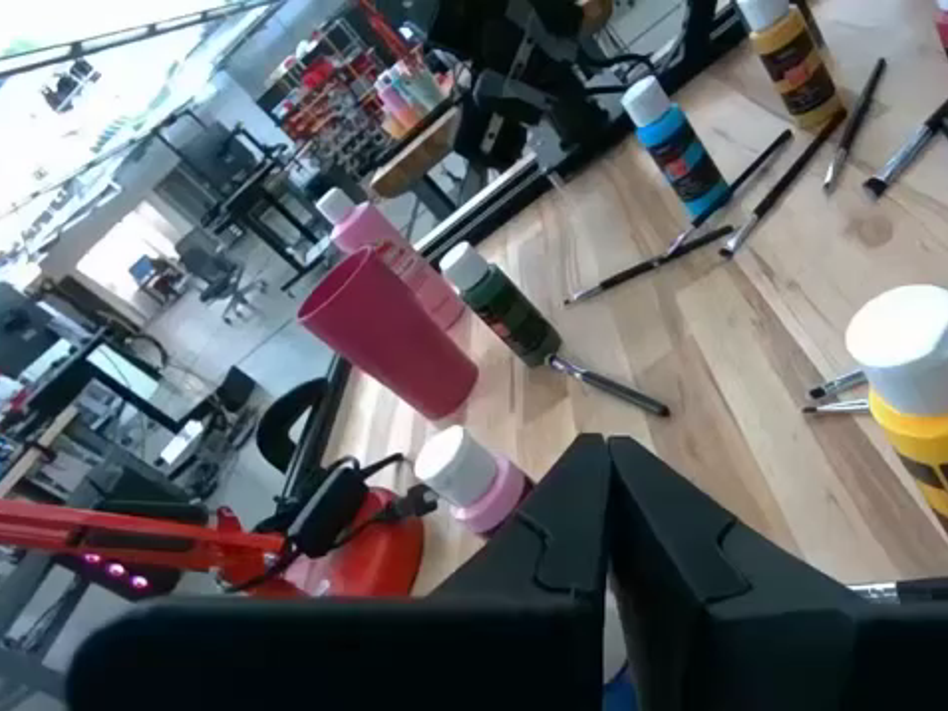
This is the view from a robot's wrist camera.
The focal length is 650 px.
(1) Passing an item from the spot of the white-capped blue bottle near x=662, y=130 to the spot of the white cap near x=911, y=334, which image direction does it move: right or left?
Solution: right
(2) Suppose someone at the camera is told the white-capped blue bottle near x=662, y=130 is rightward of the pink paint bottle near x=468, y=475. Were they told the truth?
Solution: yes
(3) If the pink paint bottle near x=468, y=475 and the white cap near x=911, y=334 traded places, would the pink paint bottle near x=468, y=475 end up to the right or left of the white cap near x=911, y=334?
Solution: right
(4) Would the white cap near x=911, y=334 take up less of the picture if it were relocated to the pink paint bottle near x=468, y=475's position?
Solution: yes
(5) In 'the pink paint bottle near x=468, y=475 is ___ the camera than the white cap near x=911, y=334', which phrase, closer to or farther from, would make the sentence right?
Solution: farther from
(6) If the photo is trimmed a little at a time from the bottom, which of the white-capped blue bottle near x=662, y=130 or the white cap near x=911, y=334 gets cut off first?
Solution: the white cap
